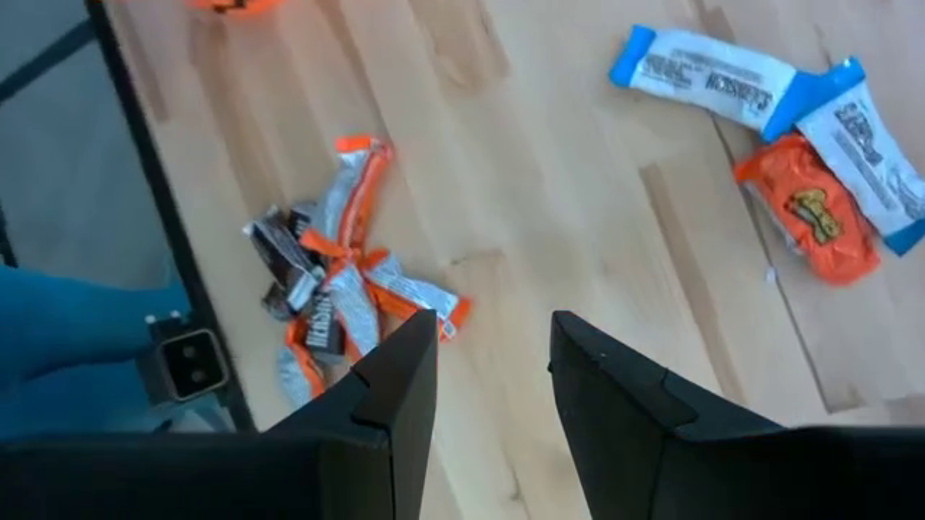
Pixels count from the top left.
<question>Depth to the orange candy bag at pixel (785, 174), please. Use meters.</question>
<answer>0.225 meters</answer>
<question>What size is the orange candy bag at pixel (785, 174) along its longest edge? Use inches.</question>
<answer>3.0 inches</answer>
